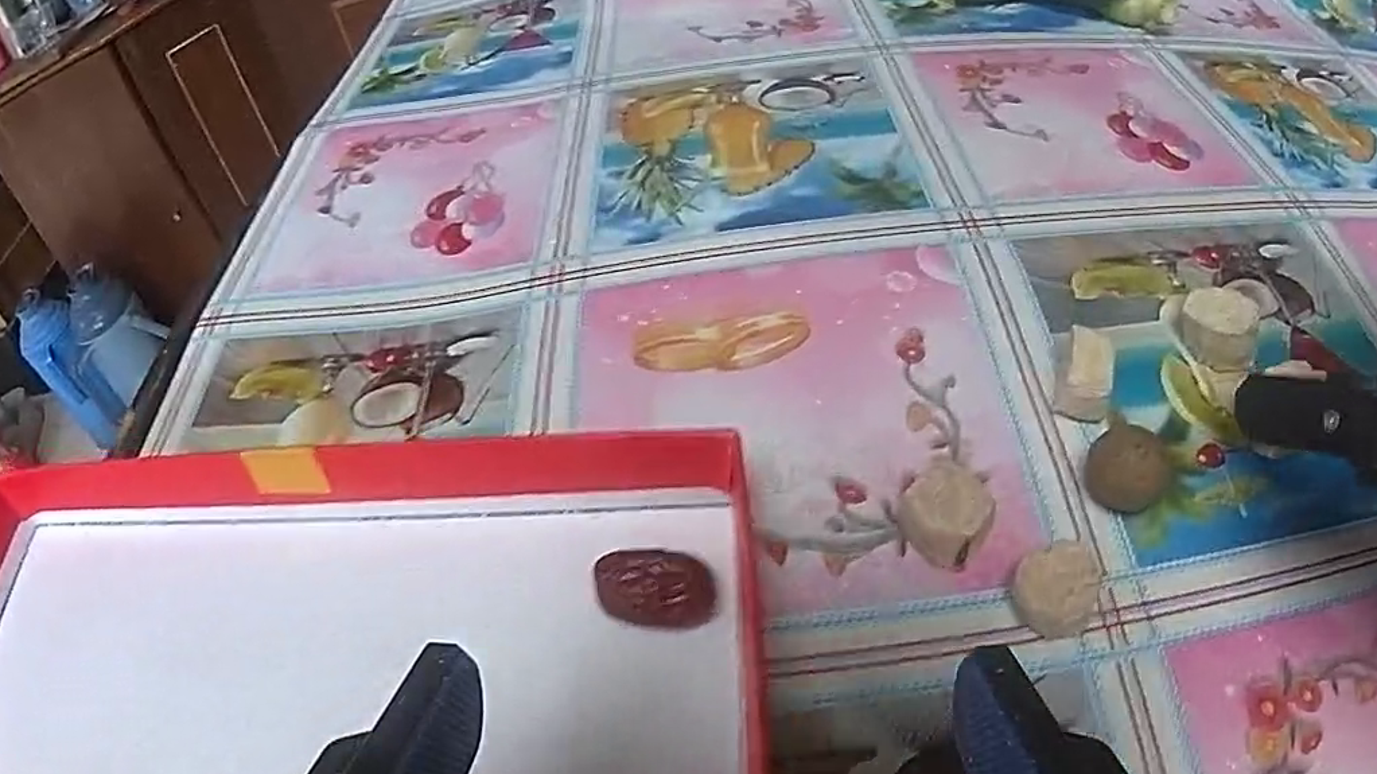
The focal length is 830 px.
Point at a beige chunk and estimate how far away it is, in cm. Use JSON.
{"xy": [946, 506], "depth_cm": 19.1}
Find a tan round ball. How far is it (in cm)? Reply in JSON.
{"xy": [1127, 465], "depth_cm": 18.5}
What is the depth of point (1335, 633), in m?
0.16
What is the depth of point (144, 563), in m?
0.21
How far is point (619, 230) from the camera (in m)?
0.29
